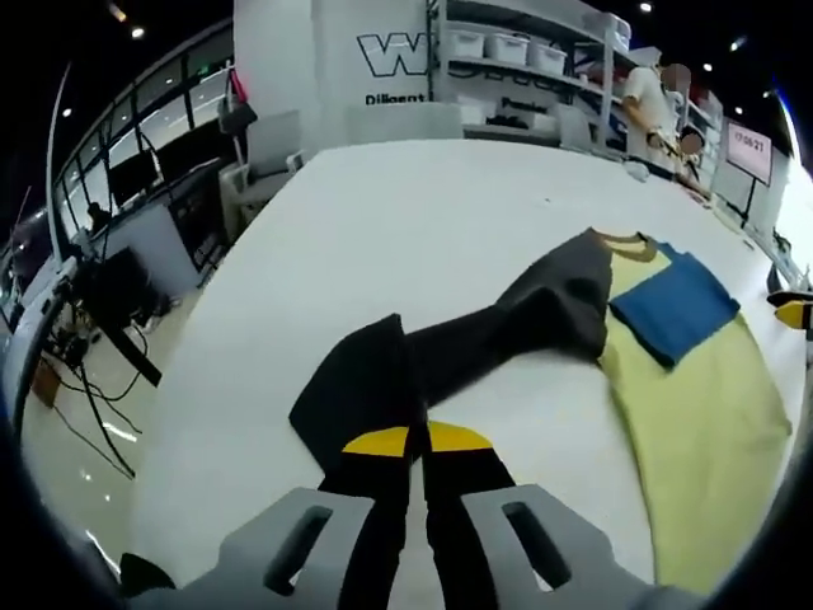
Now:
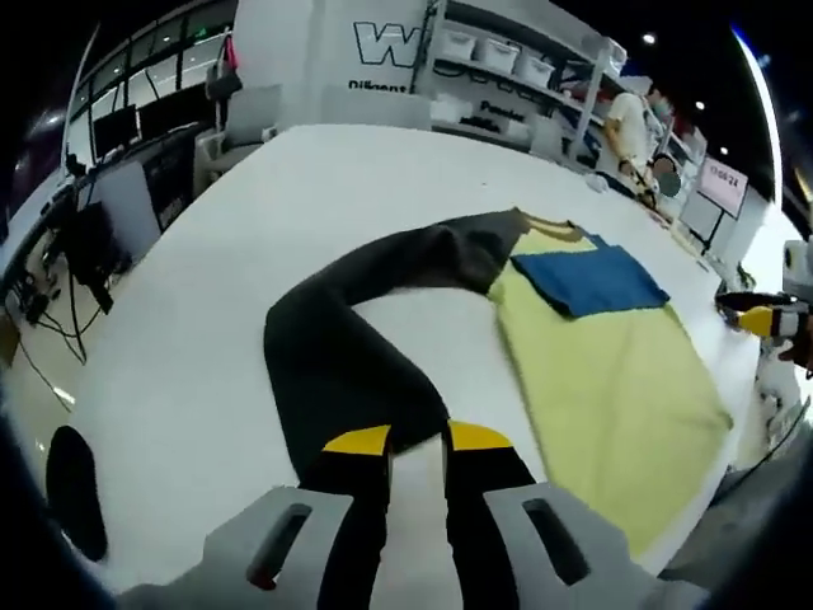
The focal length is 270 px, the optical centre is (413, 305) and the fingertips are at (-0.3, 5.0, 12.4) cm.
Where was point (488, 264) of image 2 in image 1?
[596, 324]
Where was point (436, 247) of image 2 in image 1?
[541, 315]
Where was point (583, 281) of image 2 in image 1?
[672, 313]
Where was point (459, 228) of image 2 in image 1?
[556, 281]
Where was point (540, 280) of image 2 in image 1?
[639, 326]
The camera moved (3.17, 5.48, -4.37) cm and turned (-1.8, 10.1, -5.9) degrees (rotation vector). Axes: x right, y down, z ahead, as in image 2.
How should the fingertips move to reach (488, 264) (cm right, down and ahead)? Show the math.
Match in image 1: (596, 324)
Lens distortion: large, but it has little effect on this depth
Without the rotation = (596, 324) rotated by (1.8, -10.1, 5.9) degrees = (531, 329)
Shift in y = 329 - 264 = 65 px
Pixels from centre = 329 - 305 = 24 px
Depth = (focal length * move down - pixels from centre * move ahead) / shift = (270 * 5.48 - 24 * (-4.37)) / 65 = (1479.6 - (-104.88)) / 65 = 1584.48 / 65 = 24.4 cm
Right of the camera ≈ 7.0 cm
Down from the camera ≈ -3.8 cm
From the fingertips = (right, down, depth) - fingertips = (7.0, -3.8, 24.4) - (-0.3, 5.0, 12.4) = (7.3, -8.8, 12.0) cm
Between the fingers? no
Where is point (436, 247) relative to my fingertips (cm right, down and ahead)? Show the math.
Match in image 1: (541, 315)
Lens distortion: small
Without the rotation = (541, 315) rotated by (1.8, -10.1, 5.9) degrees = (485, 316)
Shift in y = 316 - 247 = 69 px
Pixels from centre = 316 - 305 = 11 px
Depth = (focal length * move down - pixels from centre * move ahead) / shift = (270 * 5.48 - 11 * (-4.37)) / 69 = (1479.6 - (-48.07)) / 69 = 1527.67 / 69 = 22.1 cm
Right of the camera ≈ 2.0 cm
Down from the camera ≈ -4.9 cm
From the fingertips = (right, down, depth) - fingertips = (2.0, -4.9, 22.1) - (-0.3, 5.0, 12.4) = (2.3, -9.9, 9.7) cm
Between the fingers? no
